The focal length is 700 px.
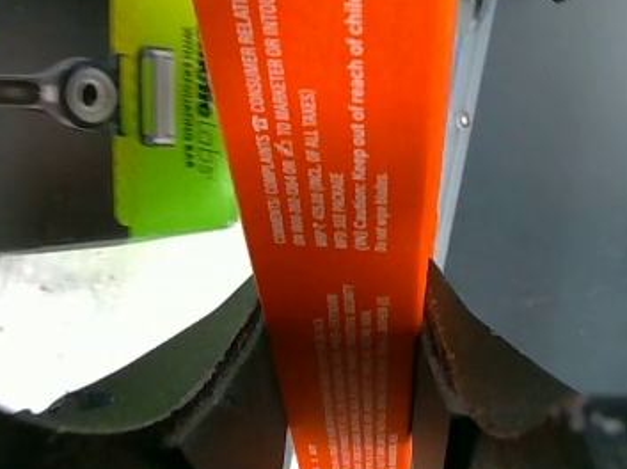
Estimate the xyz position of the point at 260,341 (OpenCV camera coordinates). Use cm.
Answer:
(-0.7, 1.5, 10.4)

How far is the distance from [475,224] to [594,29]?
0.211 meters

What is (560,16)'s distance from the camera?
497 millimetres

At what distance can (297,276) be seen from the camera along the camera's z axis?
0.316 feet

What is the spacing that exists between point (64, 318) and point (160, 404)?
22.9 centimetres

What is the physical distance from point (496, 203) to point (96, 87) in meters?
0.308

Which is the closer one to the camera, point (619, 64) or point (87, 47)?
point (87, 47)

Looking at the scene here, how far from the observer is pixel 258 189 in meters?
0.085

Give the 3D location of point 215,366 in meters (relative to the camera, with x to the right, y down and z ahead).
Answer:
(-0.012, 0.016, 0.089)

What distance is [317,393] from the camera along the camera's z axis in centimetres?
11.7

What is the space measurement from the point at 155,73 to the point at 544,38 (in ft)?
1.114

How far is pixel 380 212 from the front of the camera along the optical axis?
3.31 inches

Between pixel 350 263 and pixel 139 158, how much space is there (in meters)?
0.167

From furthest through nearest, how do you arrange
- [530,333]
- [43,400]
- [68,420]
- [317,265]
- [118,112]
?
[530,333], [43,400], [118,112], [317,265], [68,420]

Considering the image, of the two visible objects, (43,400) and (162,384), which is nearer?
(162,384)

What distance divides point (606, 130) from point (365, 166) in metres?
0.539

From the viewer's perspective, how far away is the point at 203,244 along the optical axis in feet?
1.067

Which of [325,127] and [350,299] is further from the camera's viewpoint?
[350,299]

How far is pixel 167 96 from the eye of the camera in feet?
0.813

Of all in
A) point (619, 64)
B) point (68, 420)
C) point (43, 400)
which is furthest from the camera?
point (619, 64)

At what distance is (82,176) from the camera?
231mm

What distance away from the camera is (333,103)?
72 mm

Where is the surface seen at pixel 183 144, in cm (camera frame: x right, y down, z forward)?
(-4.6, -3.2, 25.4)
